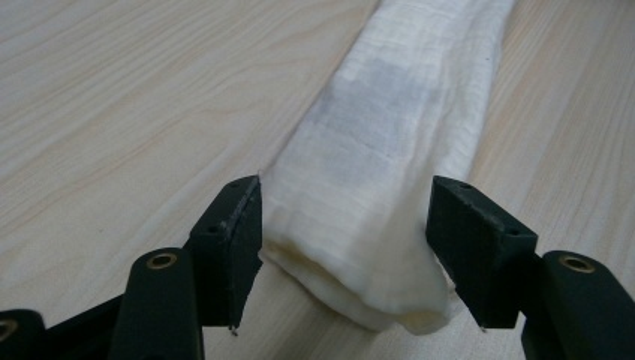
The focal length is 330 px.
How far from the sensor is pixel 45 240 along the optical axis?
0.418 feet

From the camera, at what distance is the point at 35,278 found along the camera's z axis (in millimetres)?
121

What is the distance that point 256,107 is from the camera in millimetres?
163

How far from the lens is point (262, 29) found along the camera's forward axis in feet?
0.62

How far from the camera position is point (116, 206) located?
136mm

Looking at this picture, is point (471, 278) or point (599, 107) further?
point (599, 107)

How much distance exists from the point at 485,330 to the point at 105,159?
0.564 ft

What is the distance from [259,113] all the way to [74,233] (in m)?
0.09

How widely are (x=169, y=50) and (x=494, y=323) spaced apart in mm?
191

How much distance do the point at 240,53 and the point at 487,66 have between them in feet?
0.44

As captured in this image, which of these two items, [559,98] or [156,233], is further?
[559,98]

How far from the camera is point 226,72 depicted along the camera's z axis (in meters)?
0.17

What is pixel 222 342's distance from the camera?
0.378 ft

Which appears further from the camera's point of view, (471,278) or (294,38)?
(294,38)

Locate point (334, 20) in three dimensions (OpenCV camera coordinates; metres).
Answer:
(0.010, -0.098, 0.198)

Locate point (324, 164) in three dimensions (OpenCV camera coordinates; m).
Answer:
(0.003, -0.007, 0.137)

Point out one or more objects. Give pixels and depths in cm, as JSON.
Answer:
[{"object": "cloth", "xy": [375, 171], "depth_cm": 13.7}]

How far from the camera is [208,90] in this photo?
16.6 centimetres
